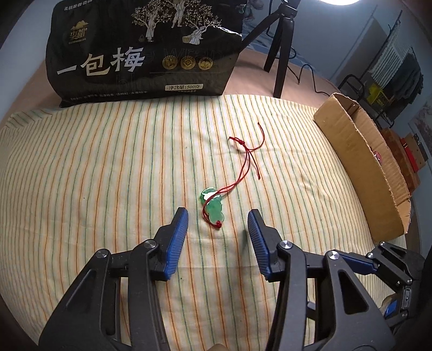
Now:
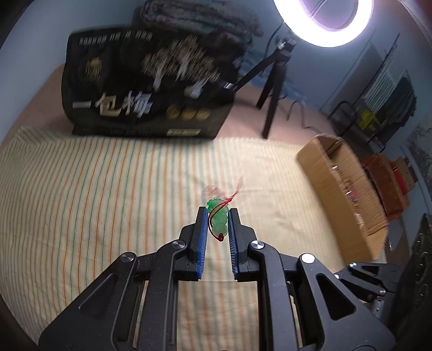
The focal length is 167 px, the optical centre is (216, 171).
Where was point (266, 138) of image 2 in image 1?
[278, 97]
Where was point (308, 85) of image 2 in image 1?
[312, 59]
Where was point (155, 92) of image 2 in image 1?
[149, 42]
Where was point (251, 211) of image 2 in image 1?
[272, 173]
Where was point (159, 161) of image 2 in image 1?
[156, 119]
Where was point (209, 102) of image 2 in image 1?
[211, 51]
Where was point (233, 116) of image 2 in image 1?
[240, 75]
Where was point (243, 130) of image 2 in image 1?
[252, 89]
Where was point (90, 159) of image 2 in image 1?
[77, 127]
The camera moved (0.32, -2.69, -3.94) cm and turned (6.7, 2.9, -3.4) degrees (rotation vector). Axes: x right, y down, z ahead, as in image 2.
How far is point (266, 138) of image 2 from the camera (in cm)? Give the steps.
In image 1: (278, 97)
Lens distortion: too large to triangulate
Depth by eye ≈ 32.2 cm
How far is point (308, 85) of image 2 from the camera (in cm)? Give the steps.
In image 1: (312, 59)
Lens distortion: too large to triangulate
Depth by eye ≈ 152.1 cm
